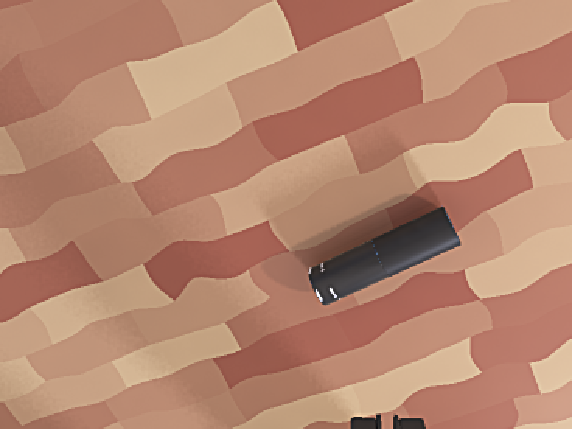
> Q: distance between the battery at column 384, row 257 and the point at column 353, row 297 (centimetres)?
3.5 cm
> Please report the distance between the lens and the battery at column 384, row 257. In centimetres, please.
22.7 cm
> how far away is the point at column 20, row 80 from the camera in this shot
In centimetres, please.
24.2 cm
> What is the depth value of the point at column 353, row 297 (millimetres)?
254 mm
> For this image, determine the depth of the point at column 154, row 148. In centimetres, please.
24.4 cm
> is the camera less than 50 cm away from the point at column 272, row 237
yes
